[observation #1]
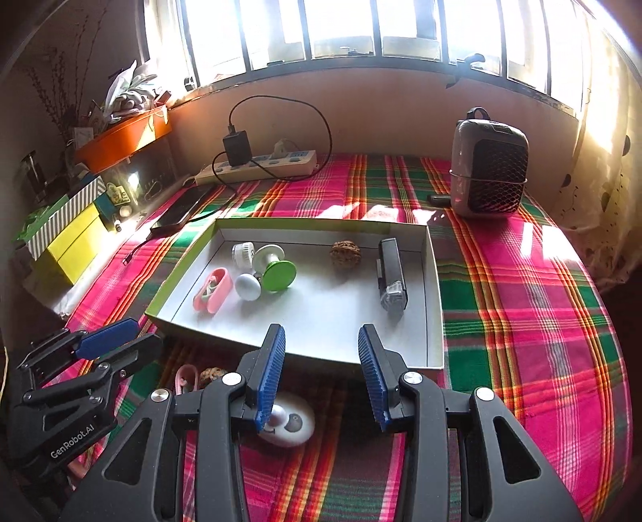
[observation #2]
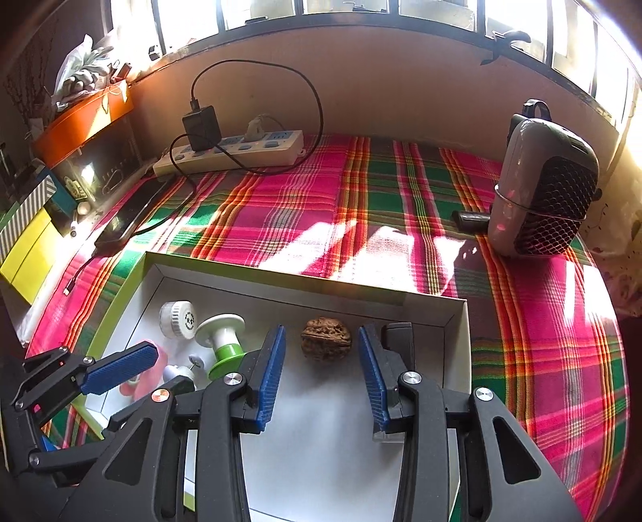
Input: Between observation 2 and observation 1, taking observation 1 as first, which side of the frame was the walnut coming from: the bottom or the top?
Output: The top
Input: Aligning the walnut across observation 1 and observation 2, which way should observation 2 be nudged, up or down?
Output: Up
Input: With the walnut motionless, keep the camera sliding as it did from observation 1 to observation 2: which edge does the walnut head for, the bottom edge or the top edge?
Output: The bottom edge
